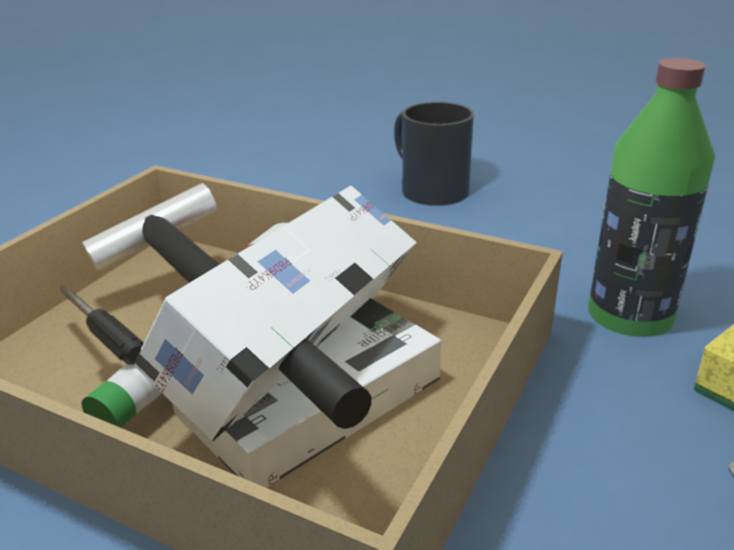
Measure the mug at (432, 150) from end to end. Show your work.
Real size ~ 11.8 cm
Edges: (429, 204), (435, 102)
Apparent size = sqrt((435 - 429)**2 + (204 - 102)**2) = 102 px
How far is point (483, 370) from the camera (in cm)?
42.3
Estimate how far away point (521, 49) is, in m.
1.353
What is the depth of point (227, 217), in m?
0.680
